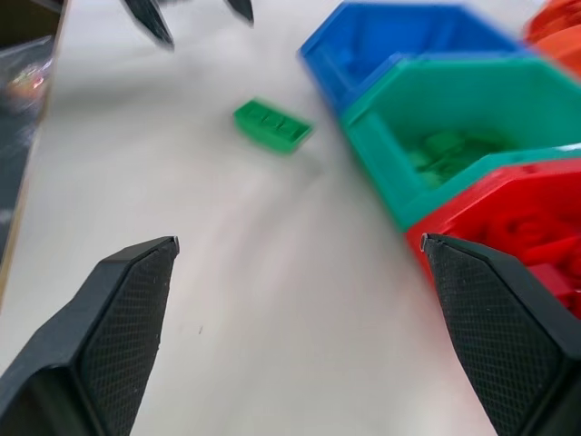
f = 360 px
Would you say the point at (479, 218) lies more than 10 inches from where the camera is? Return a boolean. False
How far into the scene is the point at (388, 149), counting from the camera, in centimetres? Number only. 24.5
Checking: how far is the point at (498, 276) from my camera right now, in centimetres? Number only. 7.1
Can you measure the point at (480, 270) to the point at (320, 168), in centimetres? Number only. 23.7
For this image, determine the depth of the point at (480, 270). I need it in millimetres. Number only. 76
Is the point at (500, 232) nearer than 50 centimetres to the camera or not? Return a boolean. True
